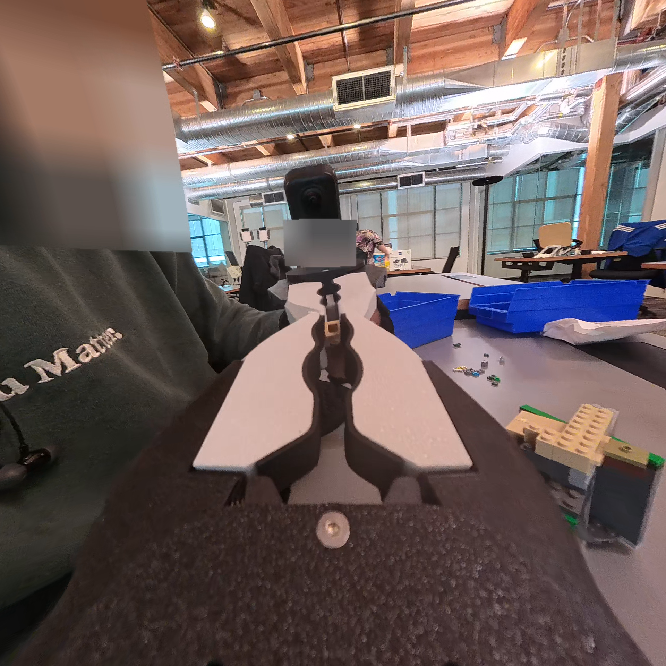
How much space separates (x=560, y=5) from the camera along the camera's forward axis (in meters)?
3.112

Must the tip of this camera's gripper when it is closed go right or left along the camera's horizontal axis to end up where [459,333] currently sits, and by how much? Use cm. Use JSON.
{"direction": "right", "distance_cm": 32.8}

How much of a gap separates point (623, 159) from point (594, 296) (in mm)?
6758

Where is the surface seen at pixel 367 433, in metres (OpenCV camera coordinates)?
(0.009, 0.026, 0.071)

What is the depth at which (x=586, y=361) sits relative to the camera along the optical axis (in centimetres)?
49.1

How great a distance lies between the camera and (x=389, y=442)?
69 mm

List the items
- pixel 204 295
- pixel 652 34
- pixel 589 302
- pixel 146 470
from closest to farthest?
pixel 146 470, pixel 204 295, pixel 589 302, pixel 652 34

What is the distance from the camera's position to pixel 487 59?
345.7 centimetres

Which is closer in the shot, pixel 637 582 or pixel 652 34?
pixel 637 582

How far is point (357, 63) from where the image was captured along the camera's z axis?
363.2 centimetres

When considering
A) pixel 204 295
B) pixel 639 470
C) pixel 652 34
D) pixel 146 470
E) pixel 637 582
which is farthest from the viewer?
pixel 652 34

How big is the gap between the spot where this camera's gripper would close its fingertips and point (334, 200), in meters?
0.142

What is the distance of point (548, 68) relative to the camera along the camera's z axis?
9.691ft

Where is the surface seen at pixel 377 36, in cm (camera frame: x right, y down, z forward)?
(52.8, -351.5, 331.0)

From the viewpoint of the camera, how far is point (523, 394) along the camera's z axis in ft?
1.318

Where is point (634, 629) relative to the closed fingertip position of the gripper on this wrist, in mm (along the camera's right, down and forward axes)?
(163, 169, 7)

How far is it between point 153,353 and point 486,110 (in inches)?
250.01

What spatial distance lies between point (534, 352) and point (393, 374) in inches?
23.67

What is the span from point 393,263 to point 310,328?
3.249 metres

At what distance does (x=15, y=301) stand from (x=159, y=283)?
0.139 meters

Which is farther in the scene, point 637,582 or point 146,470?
point 637,582

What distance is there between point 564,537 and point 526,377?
48.4 cm

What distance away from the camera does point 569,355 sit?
52.9 centimetres

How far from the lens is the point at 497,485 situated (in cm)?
6.0

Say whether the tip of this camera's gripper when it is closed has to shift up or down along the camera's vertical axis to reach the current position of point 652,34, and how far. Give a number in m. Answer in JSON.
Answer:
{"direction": "up", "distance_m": 3.179}

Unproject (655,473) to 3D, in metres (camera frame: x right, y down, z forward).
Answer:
(0.193, 0.084, 0.167)

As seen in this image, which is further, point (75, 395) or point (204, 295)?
point (204, 295)
